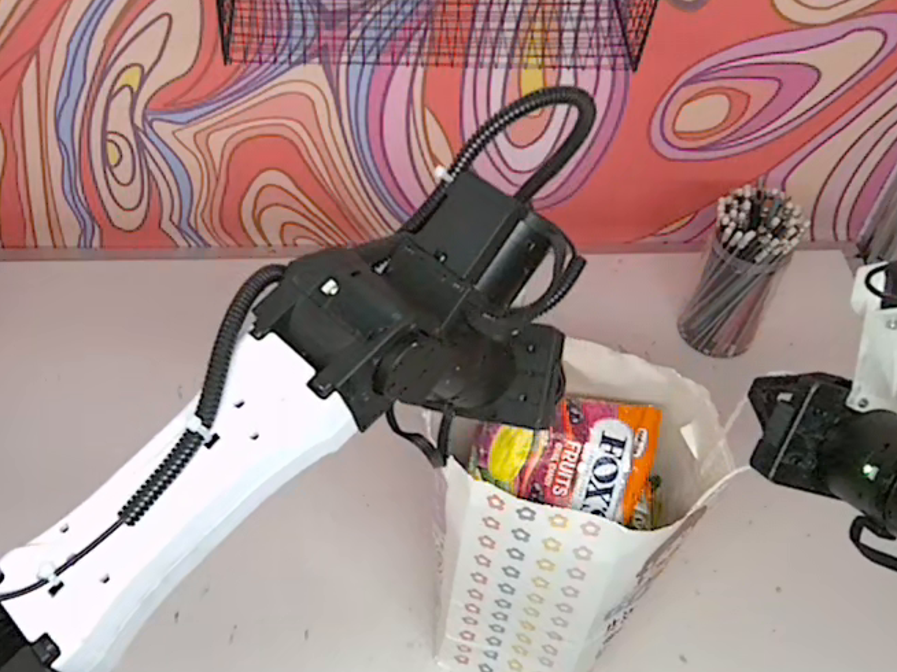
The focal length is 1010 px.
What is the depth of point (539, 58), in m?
1.087
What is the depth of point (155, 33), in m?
1.055
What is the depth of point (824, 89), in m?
1.127
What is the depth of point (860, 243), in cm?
128.0
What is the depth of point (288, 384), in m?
0.480
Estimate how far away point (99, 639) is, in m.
0.458
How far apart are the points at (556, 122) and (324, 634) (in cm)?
62.7
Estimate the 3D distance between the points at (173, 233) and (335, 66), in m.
0.308
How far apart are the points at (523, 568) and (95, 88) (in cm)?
70.5
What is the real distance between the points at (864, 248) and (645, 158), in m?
0.334
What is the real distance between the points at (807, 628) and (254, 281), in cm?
70.5
